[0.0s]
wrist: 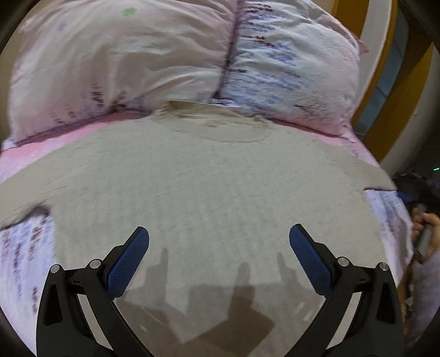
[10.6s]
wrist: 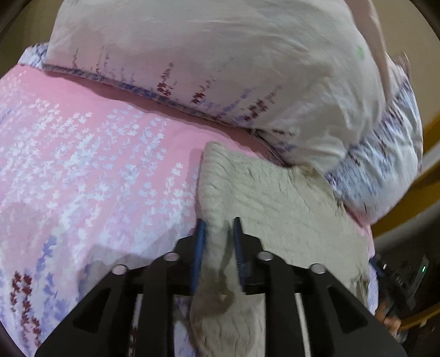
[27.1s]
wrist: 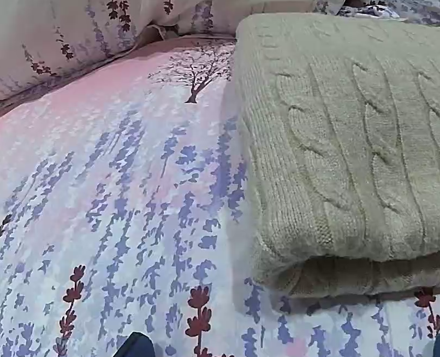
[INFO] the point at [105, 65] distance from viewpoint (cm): 33
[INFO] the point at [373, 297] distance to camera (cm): 11
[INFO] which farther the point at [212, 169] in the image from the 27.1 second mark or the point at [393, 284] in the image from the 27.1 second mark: point at [212, 169] in the image from the 27.1 second mark
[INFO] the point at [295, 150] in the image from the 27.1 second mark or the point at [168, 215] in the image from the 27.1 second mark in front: point at [295, 150] in the image from the 27.1 second mark
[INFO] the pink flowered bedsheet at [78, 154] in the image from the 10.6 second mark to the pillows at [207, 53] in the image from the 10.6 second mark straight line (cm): 14
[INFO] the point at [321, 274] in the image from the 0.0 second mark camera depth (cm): 6
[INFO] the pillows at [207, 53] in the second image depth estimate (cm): 12
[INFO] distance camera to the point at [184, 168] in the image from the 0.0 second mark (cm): 22
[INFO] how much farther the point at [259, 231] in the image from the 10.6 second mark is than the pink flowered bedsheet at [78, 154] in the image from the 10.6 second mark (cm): 5
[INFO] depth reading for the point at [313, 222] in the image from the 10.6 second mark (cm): 23
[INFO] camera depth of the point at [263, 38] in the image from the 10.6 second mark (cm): 11
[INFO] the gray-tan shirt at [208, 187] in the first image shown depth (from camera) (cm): 21
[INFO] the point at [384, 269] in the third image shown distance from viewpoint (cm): 10
